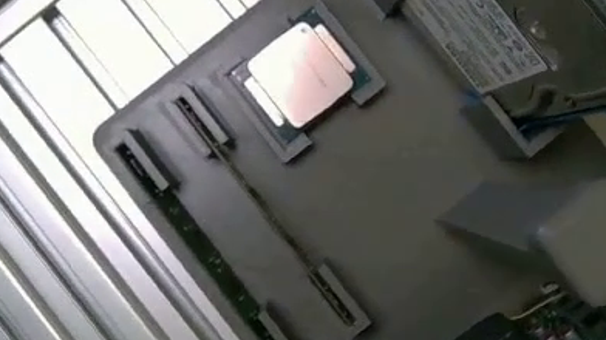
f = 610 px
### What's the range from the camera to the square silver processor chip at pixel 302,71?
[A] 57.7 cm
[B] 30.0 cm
B

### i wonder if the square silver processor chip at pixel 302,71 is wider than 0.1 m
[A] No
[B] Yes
A

